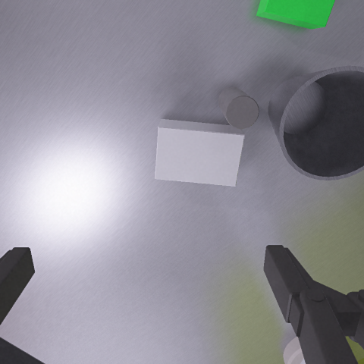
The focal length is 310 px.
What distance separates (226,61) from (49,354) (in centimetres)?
45.8

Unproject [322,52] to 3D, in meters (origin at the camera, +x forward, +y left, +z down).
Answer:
(0.284, -0.128, -0.118)

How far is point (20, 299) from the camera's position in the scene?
40.6 cm

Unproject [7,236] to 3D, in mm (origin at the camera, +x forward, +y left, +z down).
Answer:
(368, 209, 66)

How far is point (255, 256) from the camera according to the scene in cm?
37.3

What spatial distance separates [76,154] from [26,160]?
55mm

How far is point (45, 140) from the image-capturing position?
320 mm

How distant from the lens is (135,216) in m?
0.35

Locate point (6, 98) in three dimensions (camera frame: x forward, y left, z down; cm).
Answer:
(30.3, 17.4, -8.3)

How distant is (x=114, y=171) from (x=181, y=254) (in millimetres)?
129

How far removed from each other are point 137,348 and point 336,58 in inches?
17.04

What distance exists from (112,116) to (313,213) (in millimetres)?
242

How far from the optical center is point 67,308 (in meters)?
0.41

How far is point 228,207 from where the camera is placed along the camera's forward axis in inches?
13.67

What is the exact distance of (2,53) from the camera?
0.943 ft

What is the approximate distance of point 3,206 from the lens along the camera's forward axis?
351 millimetres

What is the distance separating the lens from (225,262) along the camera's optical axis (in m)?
0.38
